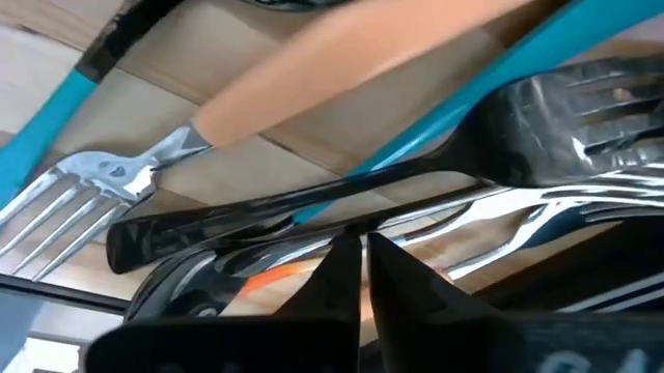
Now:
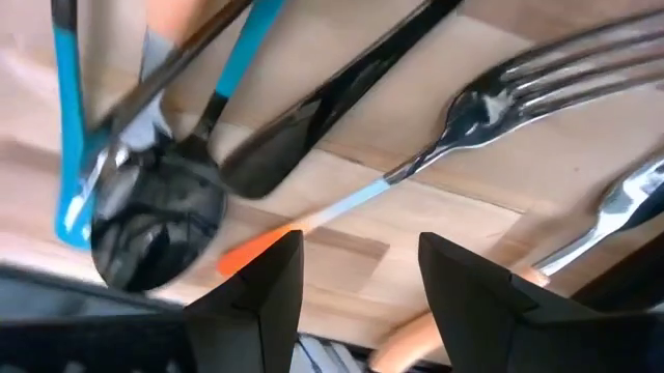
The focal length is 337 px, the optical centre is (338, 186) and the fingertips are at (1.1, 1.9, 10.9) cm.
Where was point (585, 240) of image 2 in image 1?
[494, 253]
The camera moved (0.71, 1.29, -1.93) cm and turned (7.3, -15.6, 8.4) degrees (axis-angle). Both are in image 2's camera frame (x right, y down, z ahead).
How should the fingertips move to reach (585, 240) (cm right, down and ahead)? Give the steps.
In image 1: (494, 253)
Lens distortion: small
Without the rotation = (494, 253) rotated by (-7.3, 15.6, -8.4) degrees = (648, 280)
Parallax in x = 648 - 585 = 63 px
Pixels from centre = 648 - 338 = 310 px
Depth = (focal length × move right - pixels from centre × move ahead) / parallax = (337 × 0.71 - 310 × (-1.93)) / 63 = (239.27 - (-598.3)) / 63 = 837.57 / 63 = 13.3 cm
Right of the camera ≈ 9.9 cm
Down from the camera ≈ 2.2 cm
Offset = (right, down, depth) - fingertips = (9.9, 2.2, 13.3) - (1.1, 1.9, 10.9) = (8.8, 0.3, 2.4) cm
Would closing now pinch that exact spot? no
